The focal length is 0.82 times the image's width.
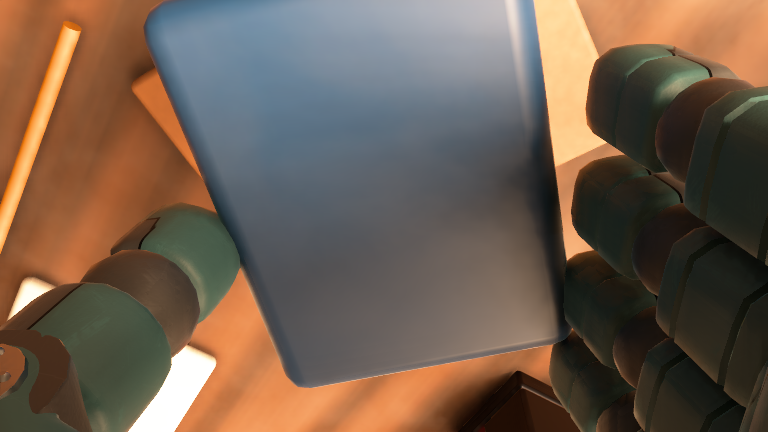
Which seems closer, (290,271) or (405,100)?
(405,100)

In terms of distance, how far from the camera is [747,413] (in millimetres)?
94

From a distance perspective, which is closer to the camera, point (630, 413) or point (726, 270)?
point (726, 270)

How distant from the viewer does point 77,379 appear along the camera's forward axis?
116 mm

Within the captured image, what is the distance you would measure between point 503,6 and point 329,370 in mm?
113

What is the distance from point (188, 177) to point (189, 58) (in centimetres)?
19.7

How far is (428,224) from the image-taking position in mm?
164

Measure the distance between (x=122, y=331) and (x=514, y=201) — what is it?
0.096m

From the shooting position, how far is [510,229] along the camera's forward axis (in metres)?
0.164

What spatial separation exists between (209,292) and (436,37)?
0.269 feet

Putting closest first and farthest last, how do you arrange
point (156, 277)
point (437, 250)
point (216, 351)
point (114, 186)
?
1. point (156, 277)
2. point (437, 250)
3. point (114, 186)
4. point (216, 351)

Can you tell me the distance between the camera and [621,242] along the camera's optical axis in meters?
0.145

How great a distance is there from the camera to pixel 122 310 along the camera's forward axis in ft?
0.428

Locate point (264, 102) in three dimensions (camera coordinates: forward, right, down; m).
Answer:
(0.148, -0.028, -0.027)

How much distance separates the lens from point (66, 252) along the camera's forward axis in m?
0.355

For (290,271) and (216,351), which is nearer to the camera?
(290,271)

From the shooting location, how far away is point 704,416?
0.410ft

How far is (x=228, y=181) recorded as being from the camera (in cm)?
15.8

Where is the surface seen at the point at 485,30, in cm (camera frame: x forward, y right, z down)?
(14.0, 2.3, -4.1)

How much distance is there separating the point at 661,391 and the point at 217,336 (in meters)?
0.297

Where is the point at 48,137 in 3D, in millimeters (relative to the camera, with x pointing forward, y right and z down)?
(321, -171, -40)

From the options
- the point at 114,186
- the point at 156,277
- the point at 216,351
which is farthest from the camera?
the point at 216,351

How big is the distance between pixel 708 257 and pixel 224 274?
0.366 feet
